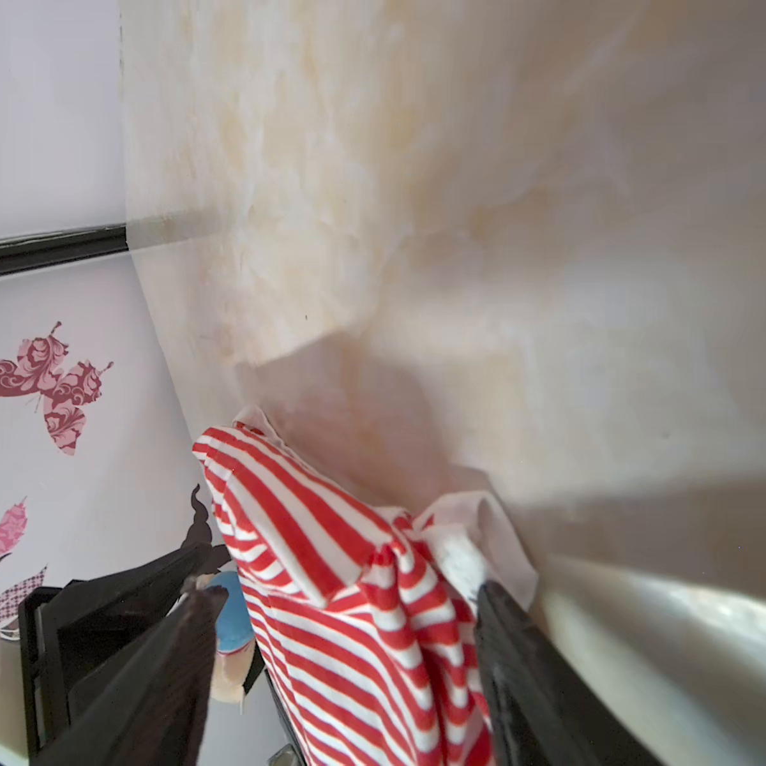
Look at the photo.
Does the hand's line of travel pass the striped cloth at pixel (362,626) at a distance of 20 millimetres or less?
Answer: no
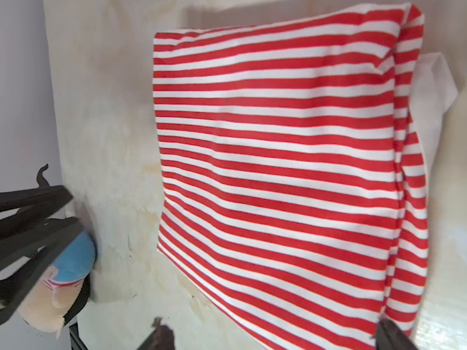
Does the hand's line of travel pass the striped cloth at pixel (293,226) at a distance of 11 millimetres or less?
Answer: no
